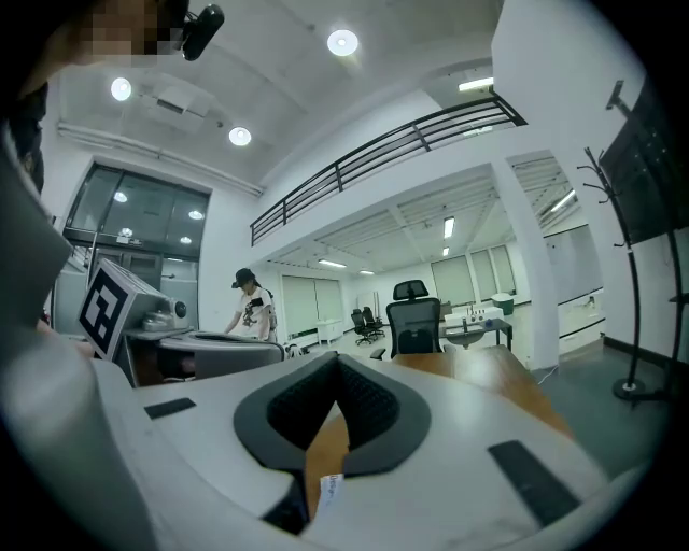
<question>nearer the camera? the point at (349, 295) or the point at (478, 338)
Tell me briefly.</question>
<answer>Going with the point at (478, 338).</answer>
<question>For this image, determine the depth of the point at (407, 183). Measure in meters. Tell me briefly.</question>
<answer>Roughly 1.83 m.</answer>
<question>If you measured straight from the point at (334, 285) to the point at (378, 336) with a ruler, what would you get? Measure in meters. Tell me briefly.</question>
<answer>Around 2.83 m, point to point.</answer>
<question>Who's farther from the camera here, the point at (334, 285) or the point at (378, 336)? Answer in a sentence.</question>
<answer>That would be the point at (334, 285).</answer>
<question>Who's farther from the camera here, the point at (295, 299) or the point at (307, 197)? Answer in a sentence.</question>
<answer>That's the point at (295, 299).</answer>
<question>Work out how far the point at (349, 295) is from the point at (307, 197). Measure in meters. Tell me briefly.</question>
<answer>Around 4.55 m, point to point.</answer>
